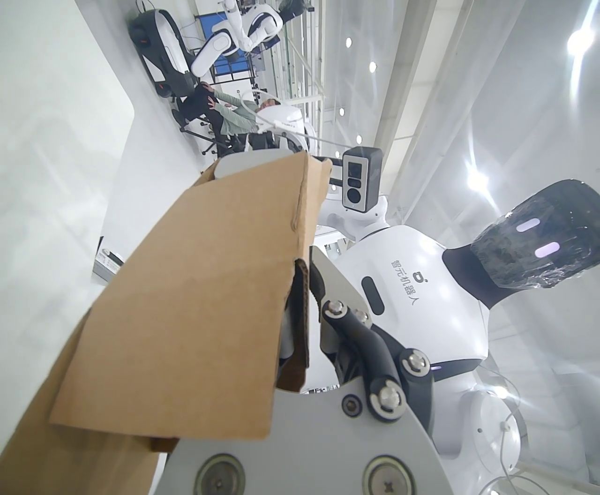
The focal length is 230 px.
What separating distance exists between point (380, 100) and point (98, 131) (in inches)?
231.79

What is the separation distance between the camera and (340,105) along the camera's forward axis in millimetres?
5766

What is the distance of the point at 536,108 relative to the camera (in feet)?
8.88

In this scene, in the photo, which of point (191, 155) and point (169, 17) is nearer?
point (169, 17)

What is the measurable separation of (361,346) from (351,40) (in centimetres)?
648.1

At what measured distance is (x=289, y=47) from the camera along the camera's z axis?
16.211ft

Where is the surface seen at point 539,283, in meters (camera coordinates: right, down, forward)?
(0.411, 0.064, 0.365)

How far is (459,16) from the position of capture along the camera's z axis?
127.05 inches

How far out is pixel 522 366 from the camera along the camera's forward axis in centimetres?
347.2

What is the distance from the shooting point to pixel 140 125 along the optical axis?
1657 mm

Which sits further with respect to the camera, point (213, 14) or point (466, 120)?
point (466, 120)

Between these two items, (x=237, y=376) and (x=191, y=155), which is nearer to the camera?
(x=237, y=376)

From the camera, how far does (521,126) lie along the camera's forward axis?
297.0cm

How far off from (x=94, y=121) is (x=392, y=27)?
18.173ft

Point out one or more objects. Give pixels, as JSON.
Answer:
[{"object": "carton", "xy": [188, 304]}]

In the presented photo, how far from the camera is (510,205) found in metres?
3.35

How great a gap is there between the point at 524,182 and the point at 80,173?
4.60 meters

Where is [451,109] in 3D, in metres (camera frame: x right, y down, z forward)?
(2.717, -2.576, 4.016)
